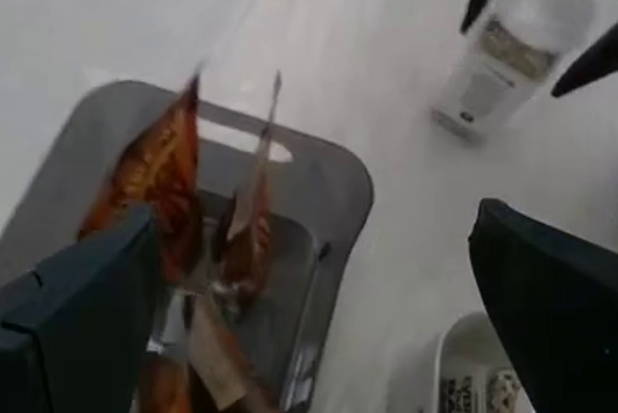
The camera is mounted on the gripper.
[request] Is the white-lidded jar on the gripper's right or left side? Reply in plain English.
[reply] My answer: right.
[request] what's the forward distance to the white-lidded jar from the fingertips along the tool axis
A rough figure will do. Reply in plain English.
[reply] The white-lidded jar: 177 millimetres.
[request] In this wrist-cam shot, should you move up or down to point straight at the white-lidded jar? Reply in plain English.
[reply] Up from the camera's view.
